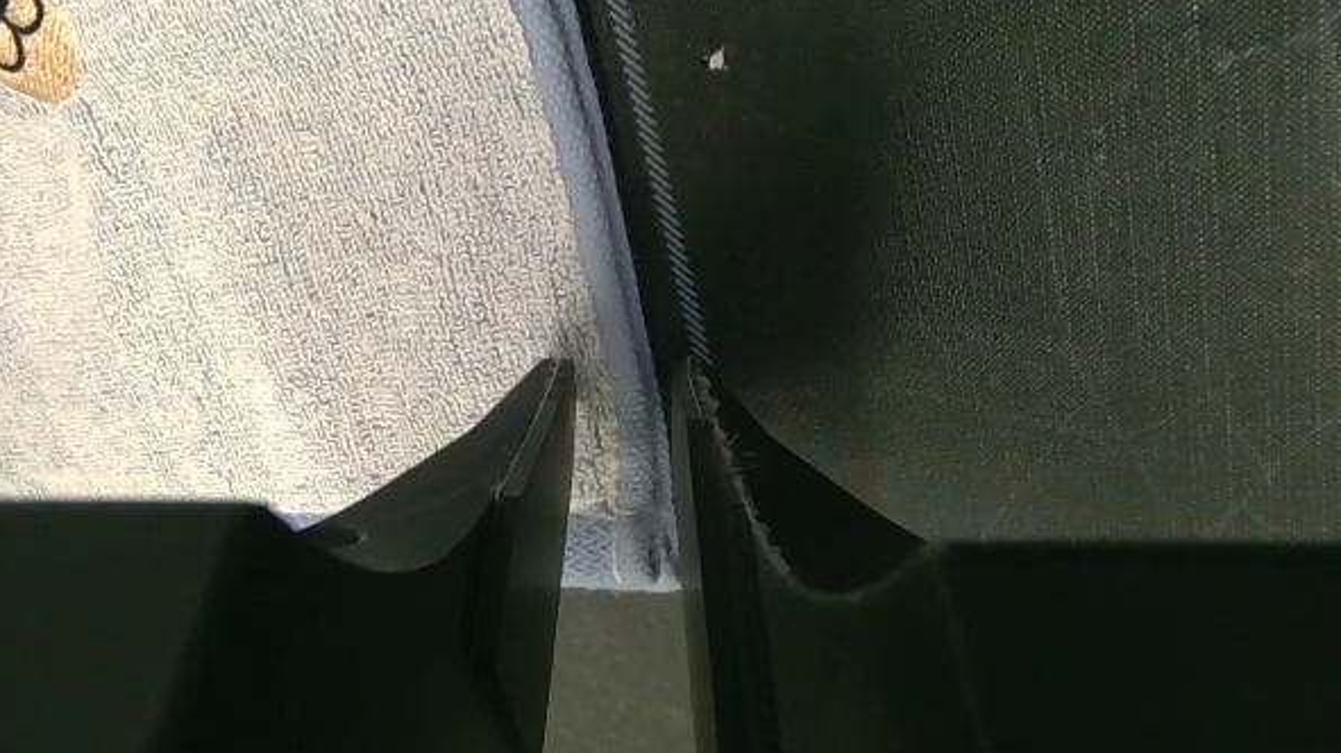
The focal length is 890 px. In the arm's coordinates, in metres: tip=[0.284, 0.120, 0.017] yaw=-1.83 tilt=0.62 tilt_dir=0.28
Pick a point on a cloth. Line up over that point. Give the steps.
Cloth: at (262, 191)
Where the gripper would land: (632, 374)
Offset right in the picture ~ -0.073 m
Offset up in the picture ~ 0.027 m
Picture right, in the arm's axes = (cos(yaw), sin(yaw)) = (cos(-1.83), sin(-1.83)) = (-0.256, -0.967)
Picture up, in the arm's axes = (-sin(yaw), cos(yaw)) = (0.967, -0.256)
Move = offset right * picture right + offset up * picture up = -0.073 * (-0.256, -0.967) + 0.027 * (0.967, -0.256) = (0.045, 0.064) m
New position = tip + move = (0.284, 0.120) + (0.045, 0.064) = (0.329, 0.184) m
Length of the move = sqrt(0.045**2 + 0.064**2) = 0.078 m
Lined up to begin with (within 0.02 m)? 0.078 >= 0.02, so no
